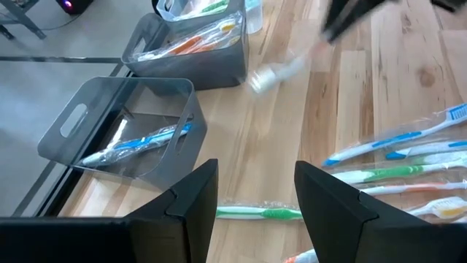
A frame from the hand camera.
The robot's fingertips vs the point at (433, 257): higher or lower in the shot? higher
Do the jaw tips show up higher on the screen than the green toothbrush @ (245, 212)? yes
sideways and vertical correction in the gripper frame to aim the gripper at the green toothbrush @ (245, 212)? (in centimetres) 0.1 cm right, 12.4 cm down
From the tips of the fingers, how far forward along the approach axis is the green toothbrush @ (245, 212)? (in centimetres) about 13.0 cm
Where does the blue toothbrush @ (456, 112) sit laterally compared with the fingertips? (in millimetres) 256 mm right
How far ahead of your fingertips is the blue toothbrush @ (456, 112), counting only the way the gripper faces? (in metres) about 0.178 m
